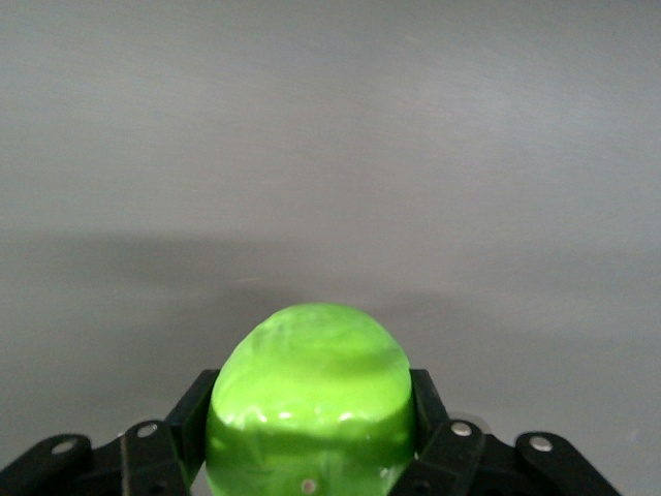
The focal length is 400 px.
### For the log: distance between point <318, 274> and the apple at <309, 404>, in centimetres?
14.0 cm.

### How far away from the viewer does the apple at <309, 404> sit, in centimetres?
11.8 cm.

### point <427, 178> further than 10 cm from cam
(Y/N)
Y.

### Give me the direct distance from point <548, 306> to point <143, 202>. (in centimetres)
26.8 cm.

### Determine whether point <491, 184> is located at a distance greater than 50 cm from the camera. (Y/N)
N.

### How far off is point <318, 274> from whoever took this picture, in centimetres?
25.5 cm.

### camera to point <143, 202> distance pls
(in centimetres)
24.5 cm.

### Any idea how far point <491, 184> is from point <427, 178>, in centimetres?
4.0 cm.

